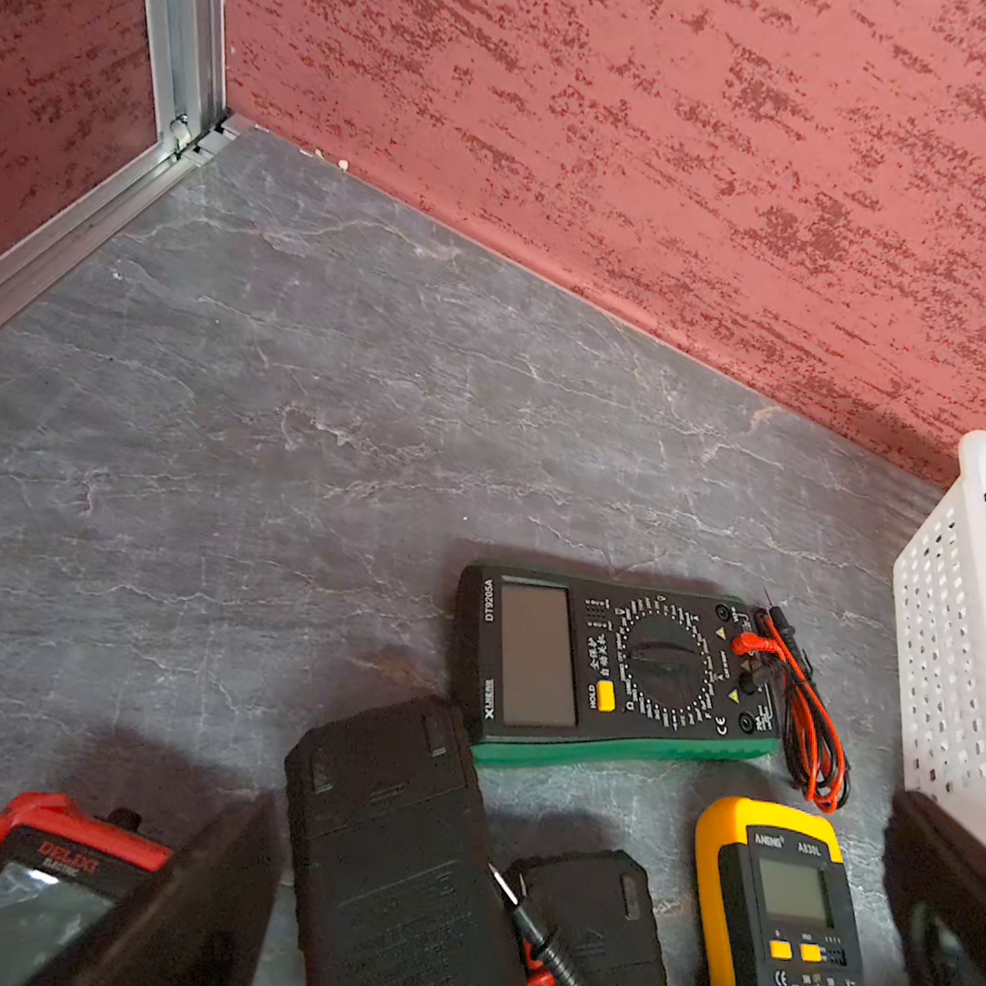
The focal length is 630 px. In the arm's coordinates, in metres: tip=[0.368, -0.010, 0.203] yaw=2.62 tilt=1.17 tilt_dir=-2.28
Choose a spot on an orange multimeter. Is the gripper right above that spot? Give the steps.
Orange multimeter: pixel (53, 865)
Going straight down, the gripper lands at: (394, 915)
Error right in the image ≈ -0.096 m
Error up in the image ≈ 0.008 m
Image right, in the arm's axes = (cos(yaw), sin(yaw)) = (cos(2.62), sin(2.62)) = (-0.867, 0.498)
Image up, in the arm's axes = (-sin(yaw), cos(yaw)) = (-0.498, -0.867)
Move = error right * image right + error up * image up = -0.096 * (-0.867, 0.498) + 0.008 * (-0.498, -0.867) = (0.079, -0.055) m
Target = tip + move = (0.368, -0.010) + (0.079, -0.055) = (0.447, -0.065) m
Length of the move = sqrt(0.079^2 + (-0.055)^2) = 0.096 m
Lined up (within 0.02 m)? 0.096 >= 0.02, so no
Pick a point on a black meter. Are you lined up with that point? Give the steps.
Black meter: pixel (598, 668)
Going straight down, the gripper lands at: (394, 915)
Error right in the image ≈ 0.083 m
Error up in the image ≈ 0.096 m
Image right, in the arm's axes = (cos(yaw), sin(yaw)) = (cos(2.62), sin(2.62)) = (-0.867, 0.498)
Image up, in the arm's axes = (-sin(yaw), cos(yaw)) = (-0.498, -0.867)
Move = error right * image right + error up * image up = 0.083 * (-0.867, 0.498) + 0.096 * (-0.498, -0.867) = (-0.120, -0.042) m
Target = tip + move = (0.368, -0.010) + (-0.120, -0.042) = (0.248, -0.052) m
Length of the move = sqrt((-0.120)^2 + (-0.042)^2) = 0.127 m
Lined up (within 0.02 m)? 0.127 >= 0.02, so no
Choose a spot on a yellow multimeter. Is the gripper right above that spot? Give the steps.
Yellow multimeter: pixel (779, 912)
Going straight down, the gripper lands at: (394, 915)
Error right in the image ≈ 0.161 m
Error up in the image ≈ 0.007 m
Image right, in the arm's axes = (cos(yaw), sin(yaw)) = (cos(2.62), sin(2.62)) = (-0.867, 0.498)
Image up, in the arm's axes = (-sin(yaw), cos(yaw)) = (-0.498, -0.867)
Move = error right * image right + error up * image up = 0.161 * (-0.867, 0.498) + 0.007 * (-0.498, -0.867) = (-0.143, 0.074) m
Target = tip + move = (0.368, -0.010) + (-0.143, 0.074) = (0.225, 0.064) m
Length of the move = sqrt((-0.143)^2 + 0.074^2) = 0.161 m
Lined up (within 0.02 m)? 0.161 >= 0.02, so no
